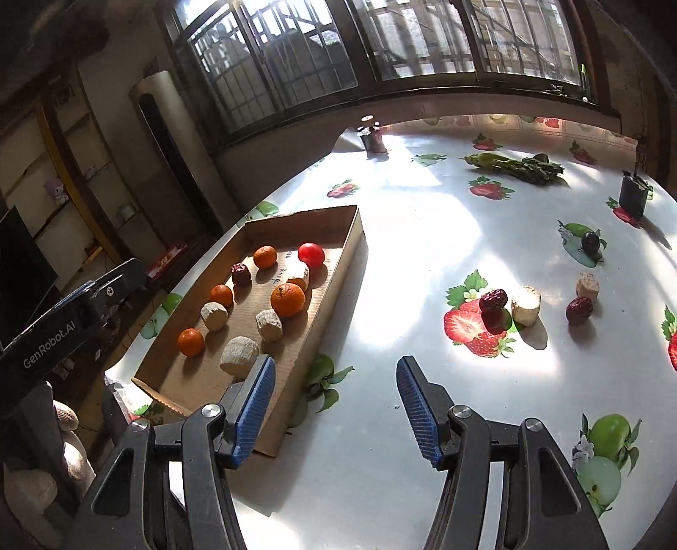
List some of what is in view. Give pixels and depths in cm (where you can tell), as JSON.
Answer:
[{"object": "white fruit-print cloth", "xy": [423, 212], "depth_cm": 33.4}, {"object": "red tomato", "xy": [311, 254], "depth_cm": 29.6}, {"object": "dark grape", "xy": [590, 242]}, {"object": "cardboard tray", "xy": [339, 271], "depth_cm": 25.9}]

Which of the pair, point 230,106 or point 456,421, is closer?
point 456,421

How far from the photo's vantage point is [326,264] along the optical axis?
313 mm

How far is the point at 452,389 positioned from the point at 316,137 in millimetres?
1571

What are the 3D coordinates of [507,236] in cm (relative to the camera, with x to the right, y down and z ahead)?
(20.1, -6.5, 25.0)

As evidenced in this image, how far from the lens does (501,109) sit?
2.566ft

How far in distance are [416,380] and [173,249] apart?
173.8 cm

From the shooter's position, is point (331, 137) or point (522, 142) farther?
point (331, 137)

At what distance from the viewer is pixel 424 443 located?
2.93 inches

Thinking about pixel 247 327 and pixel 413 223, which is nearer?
pixel 247 327

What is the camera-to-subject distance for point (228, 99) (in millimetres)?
1554

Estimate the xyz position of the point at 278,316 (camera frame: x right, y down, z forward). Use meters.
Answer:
(-0.059, 0.026, 0.269)

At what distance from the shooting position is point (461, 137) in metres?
0.516

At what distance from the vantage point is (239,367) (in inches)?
8.17

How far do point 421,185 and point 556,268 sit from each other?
0.265 m

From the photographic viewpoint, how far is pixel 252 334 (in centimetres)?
26.5

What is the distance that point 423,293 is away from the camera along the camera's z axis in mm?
236

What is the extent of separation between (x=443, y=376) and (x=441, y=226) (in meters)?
0.198
